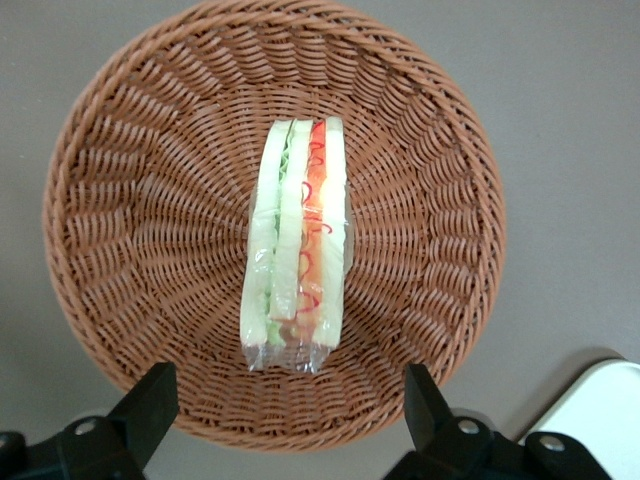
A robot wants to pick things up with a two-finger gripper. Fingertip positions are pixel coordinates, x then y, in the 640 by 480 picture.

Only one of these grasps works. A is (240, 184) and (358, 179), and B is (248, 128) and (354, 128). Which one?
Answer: A

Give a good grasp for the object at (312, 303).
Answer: [[225, 261], [371, 261]]

